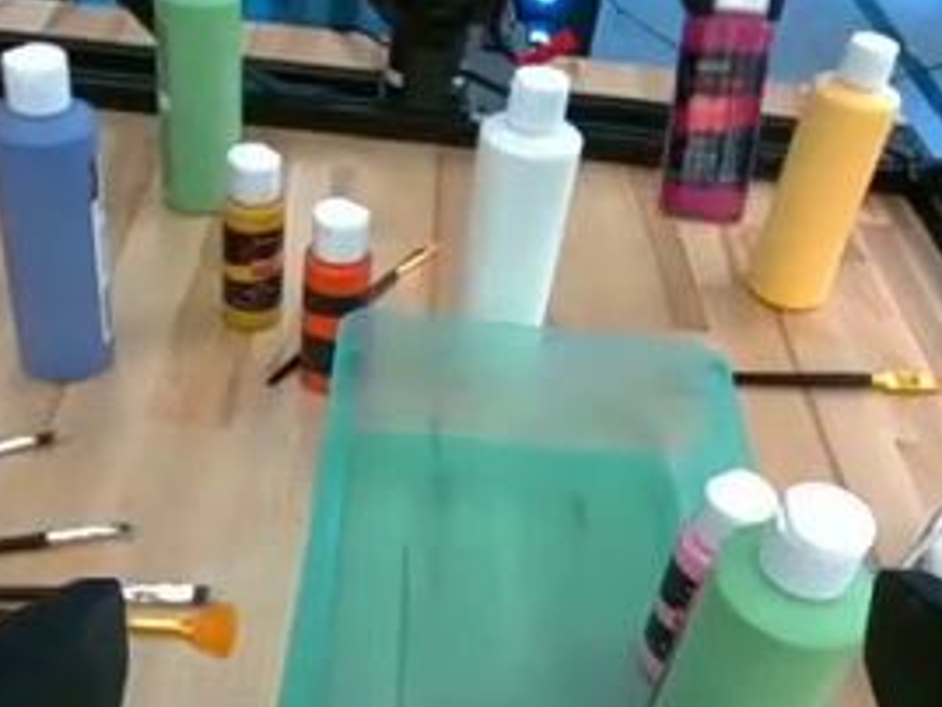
1. What's the range from the camera to the small paint bottle at pixel (334, 295)? I need it in inches. No need to be exact. Leave out the unit.
22
2. Can u tell how long the purple bottle at pixel (40, 120) is
I need it in inches. No need to be exact. Leave out the unit.
6
3. Would the purple bottle at pixel (40, 120) make it through a 3 inches-wide passage?
Yes
4. Looking at this photo, is the purple bottle at pixel (40, 120) or the translucent green tray farther from where the picture was taken?
translucent green tray
